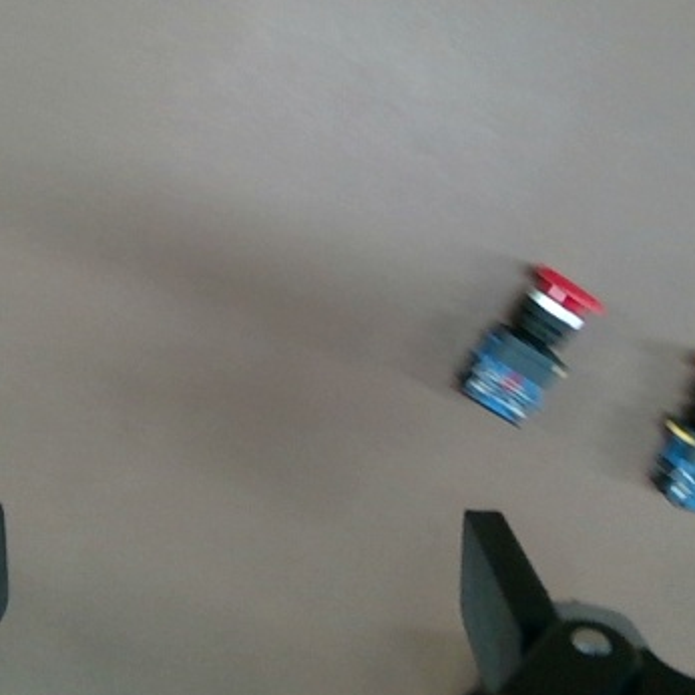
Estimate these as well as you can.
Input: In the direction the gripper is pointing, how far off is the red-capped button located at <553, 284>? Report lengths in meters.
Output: About 0.233 meters.
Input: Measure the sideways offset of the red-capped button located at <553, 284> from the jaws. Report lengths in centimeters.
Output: Right: 14.6 centimeters.
